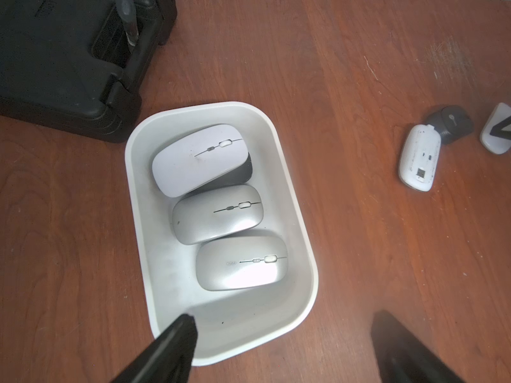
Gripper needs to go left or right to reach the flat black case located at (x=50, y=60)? left
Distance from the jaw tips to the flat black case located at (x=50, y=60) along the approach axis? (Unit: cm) 20.8 cm
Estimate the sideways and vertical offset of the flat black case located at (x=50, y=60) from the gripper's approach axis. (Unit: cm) left by 25.5 cm; up by 10.8 cm
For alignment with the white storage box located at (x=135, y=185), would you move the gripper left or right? left
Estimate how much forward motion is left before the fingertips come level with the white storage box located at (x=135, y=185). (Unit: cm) 13.4 cm
